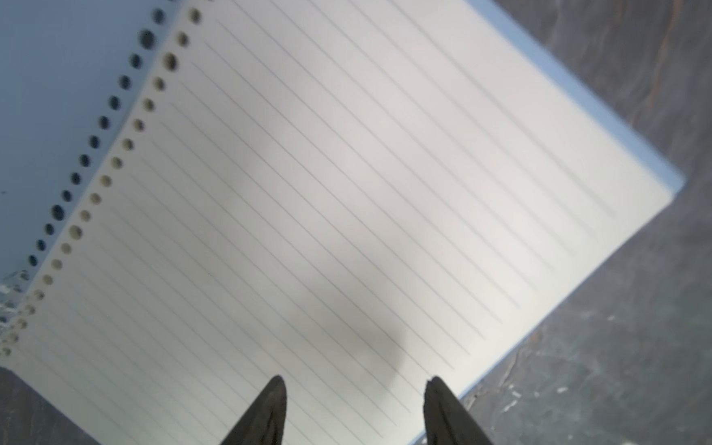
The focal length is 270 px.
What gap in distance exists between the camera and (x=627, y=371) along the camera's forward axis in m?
0.106

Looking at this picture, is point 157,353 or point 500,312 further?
point 157,353

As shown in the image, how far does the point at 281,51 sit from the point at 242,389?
14.4 centimetres

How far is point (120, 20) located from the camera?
0.118 meters

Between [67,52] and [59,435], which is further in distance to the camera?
[59,435]

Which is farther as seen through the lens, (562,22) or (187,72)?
(187,72)

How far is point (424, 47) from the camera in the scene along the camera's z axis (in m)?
0.103

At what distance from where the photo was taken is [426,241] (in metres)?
0.111

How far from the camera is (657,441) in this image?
0.353 feet

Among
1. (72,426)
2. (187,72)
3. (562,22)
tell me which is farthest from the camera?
(72,426)

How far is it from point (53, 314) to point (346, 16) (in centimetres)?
19.8

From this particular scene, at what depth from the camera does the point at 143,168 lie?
0.409 ft

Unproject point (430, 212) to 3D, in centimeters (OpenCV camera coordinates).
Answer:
(3.0, -0.4, 10.9)

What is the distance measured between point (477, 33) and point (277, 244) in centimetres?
10.9

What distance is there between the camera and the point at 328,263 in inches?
4.63

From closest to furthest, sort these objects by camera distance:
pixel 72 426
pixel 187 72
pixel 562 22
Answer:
pixel 562 22 < pixel 187 72 < pixel 72 426

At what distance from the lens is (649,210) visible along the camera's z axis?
0.099 metres

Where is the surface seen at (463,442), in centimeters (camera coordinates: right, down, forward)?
(2.6, 4.9, 6.3)

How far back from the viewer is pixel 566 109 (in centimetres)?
9.9

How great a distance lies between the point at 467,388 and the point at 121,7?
211 millimetres

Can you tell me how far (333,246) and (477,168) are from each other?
64 millimetres

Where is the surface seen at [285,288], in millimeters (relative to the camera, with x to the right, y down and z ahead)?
(-32, 28, 122)

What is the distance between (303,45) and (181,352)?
0.144m
